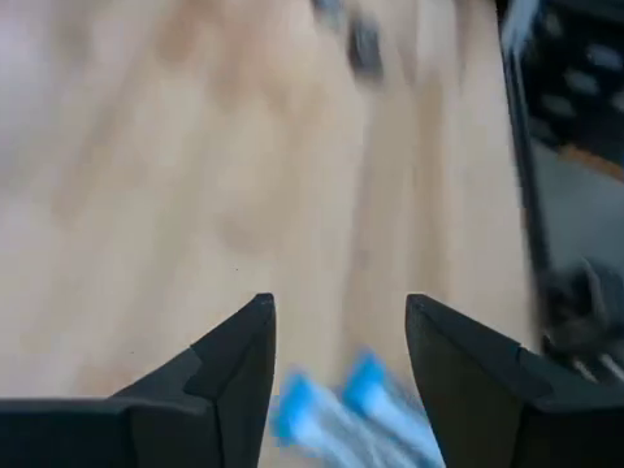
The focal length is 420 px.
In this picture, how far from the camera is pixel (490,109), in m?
0.407 m

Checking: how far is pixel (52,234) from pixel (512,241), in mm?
321 mm

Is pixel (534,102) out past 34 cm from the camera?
Yes

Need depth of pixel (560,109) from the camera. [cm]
60.8 cm

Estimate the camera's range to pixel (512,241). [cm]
32.8 cm

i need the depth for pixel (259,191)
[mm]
298 mm

